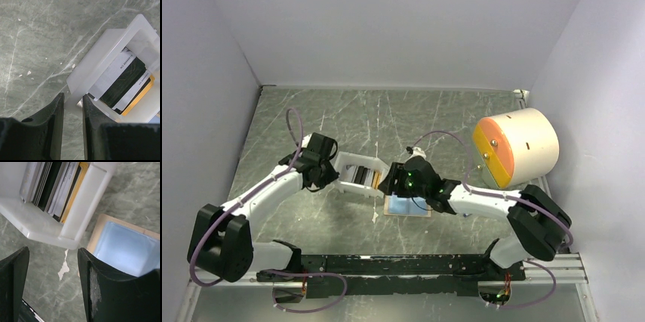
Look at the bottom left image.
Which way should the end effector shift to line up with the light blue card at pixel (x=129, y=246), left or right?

Right

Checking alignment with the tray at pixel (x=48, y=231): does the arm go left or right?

Left

